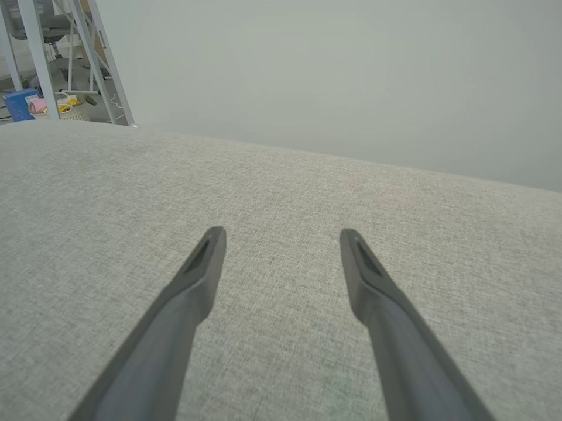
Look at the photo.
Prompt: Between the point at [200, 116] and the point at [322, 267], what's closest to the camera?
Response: the point at [322, 267]

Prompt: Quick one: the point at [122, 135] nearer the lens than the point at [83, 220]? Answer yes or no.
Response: no

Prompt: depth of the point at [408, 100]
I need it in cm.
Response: 42.1 centimetres

